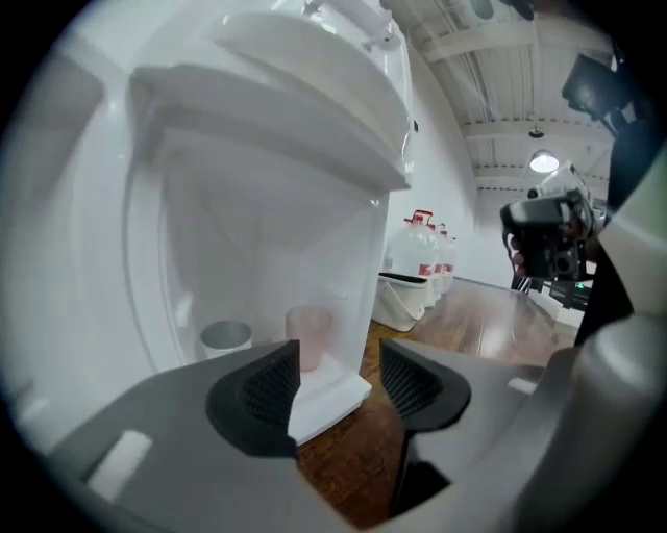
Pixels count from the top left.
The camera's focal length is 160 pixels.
Query: quick check: the point at column 314, row 244 or the point at column 280, row 356 closer to cam?
Result: the point at column 280, row 356
Query: how far away is the point at column 469, row 267 from the camera in this shot
Measure in centimetres.
Result: 262.7 centimetres
Query: In this image, is the point at column 469, row 179 over 200 centimetres away from the camera? True or false?
Result: true
Query: Depth-wise, which is further back, the point at column 443, row 186 or the point at column 252, row 274?
Result: the point at column 443, row 186
